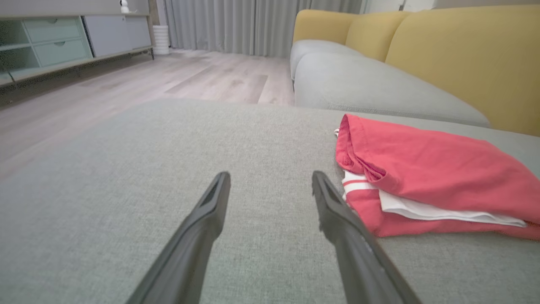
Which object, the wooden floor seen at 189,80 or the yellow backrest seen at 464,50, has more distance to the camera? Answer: wooden floor
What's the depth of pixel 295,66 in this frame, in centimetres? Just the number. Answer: 168.6
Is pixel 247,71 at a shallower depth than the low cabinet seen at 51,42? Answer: No
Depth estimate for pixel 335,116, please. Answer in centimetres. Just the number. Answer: 38.0
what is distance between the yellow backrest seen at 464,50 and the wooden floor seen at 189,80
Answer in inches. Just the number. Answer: 72.3
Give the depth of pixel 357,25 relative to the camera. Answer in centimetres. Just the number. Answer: 205.2
